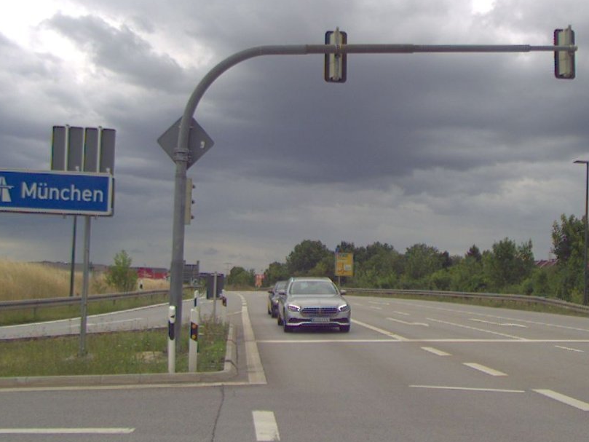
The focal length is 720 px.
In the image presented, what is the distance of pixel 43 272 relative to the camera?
1577 inches

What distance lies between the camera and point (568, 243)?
1762 inches

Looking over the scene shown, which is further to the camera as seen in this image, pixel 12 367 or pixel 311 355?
pixel 311 355

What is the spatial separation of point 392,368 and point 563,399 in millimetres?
3027

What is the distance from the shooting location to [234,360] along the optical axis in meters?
11.9

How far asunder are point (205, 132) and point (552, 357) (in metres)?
7.64

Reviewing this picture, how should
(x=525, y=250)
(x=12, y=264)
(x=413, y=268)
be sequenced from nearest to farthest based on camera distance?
(x=12, y=264), (x=525, y=250), (x=413, y=268)

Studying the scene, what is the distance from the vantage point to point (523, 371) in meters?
10.7

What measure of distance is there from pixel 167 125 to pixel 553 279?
35770mm

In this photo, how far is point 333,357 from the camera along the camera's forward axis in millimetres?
12505

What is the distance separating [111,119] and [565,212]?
39227 millimetres

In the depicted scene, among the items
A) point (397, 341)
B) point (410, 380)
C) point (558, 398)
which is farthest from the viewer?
point (397, 341)

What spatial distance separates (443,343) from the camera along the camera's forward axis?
14910 millimetres

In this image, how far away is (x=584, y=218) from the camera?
41.2 meters

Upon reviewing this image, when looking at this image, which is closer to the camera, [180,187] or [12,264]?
[180,187]

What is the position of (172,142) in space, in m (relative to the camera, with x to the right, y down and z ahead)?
(-2.30, -1.43, 13.81)

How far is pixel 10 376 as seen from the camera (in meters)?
10.1

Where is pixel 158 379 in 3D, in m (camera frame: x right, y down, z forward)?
(-1.88, 2.13, 9.93)

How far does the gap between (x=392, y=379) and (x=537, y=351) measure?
16.5 feet

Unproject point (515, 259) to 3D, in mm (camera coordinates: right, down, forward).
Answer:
(17025, 2845, 54543)

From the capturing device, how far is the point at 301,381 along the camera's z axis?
966 centimetres

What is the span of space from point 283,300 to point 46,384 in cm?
1051

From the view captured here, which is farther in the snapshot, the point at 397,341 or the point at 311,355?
the point at 397,341
